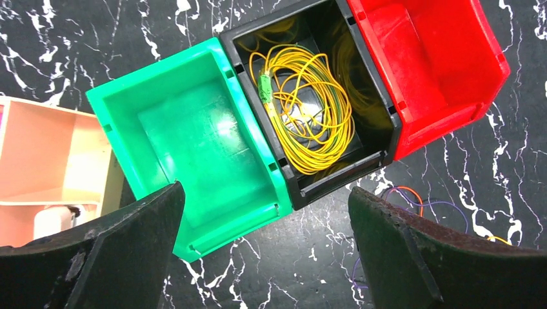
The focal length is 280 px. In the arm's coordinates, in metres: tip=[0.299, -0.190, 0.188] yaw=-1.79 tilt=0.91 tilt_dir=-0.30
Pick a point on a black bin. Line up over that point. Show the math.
Black bin: at (314, 24)
Spot straight below the gripper: (251, 176)
Offset right in the image ≈ 0.063 m
Offset up in the image ≈ 0.159 m
Image right, in the arm's axes = (cos(yaw), sin(yaw)) = (cos(-1.79), sin(-1.79)) = (-0.217, -0.976)
Image up, in the arm's axes = (-sin(yaw), cos(yaw)) = (0.976, -0.217)
Move = offset right × image right + offset up × image up = 0.063 × (-0.217, -0.976) + 0.159 × (0.976, -0.217) = (0.142, -0.096) m
Goal = tip + move = (0.299, -0.190) + (0.142, -0.096) = (0.441, -0.286) m
Distance to move = √(0.142² + (-0.096)²) = 0.171 m
Lined up to begin with (within 0.02 m)? 0.171 ≥ 0.02, so no
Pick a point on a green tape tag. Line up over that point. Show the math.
Green tape tag: at (264, 80)
Spot straight below the gripper: (251, 176)
Offset right in the image ≈ 0.011 m
Offset up in the image ≈ 0.095 m
Image right, in the arm's axes = (cos(yaw), sin(yaw)) = (cos(-1.79), sin(-1.79)) = (-0.217, -0.976)
Image up, in the arm's axes = (-sin(yaw), cos(yaw)) = (0.976, -0.217)
Move = offset right × image right + offset up × image up = 0.011 × (-0.217, -0.976) + 0.095 × (0.976, -0.217) = (0.090, -0.031) m
Goal = tip + move = (0.299, -0.190) + (0.090, -0.031) = (0.389, -0.221) m
Distance to move = √(0.090² + (-0.031)²) = 0.095 m
Lined up to begin with (within 0.02 m)? 0.095 ≥ 0.02, so no
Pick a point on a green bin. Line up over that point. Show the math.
Green bin: at (173, 112)
Spot straight below the gripper: (251, 176)
Offset right in the image ≈ -0.086 m
Offset up in the image ≈ 0.071 m
Image right, in the arm's axes = (cos(yaw), sin(yaw)) = (cos(-1.79), sin(-1.79)) = (-0.217, -0.976)
Image up, in the arm's axes = (-sin(yaw), cos(yaw)) = (0.976, -0.217)
Move = offset right × image right + offset up × image up = -0.086 × (-0.217, -0.976) + 0.071 × (0.976, -0.217) = (0.088, 0.069) m
Goal = tip + move = (0.299, -0.190) + (0.088, 0.069) = (0.387, -0.121) m
Distance to move = √(0.088² + 0.069²) = 0.112 m
Lined up to begin with (within 0.02 m)? 0.112 ≥ 0.02, so no
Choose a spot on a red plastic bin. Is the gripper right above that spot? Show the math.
Red plastic bin: at (439, 59)
Spot straight below the gripper: (251, 176)
Offset right in the image ≈ 0.212 m
Offset up in the image ≈ 0.133 m
Image right, in the arm's axes = (cos(yaw), sin(yaw)) = (cos(-1.79), sin(-1.79)) = (-0.217, -0.976)
Image up, in the arm's axes = (-sin(yaw), cos(yaw)) = (0.976, -0.217)
Move = offset right × image right + offset up × image up = 0.212 × (-0.217, -0.976) + 0.133 × (0.976, -0.217) = (0.084, -0.236) m
Goal = tip + move = (0.299, -0.190) + (0.084, -0.236) = (0.383, -0.426) m
Distance to move = √(0.084² + (-0.236)²) = 0.251 m
Lined up (within 0.02 m)? 0.251 ≥ 0.02, so no
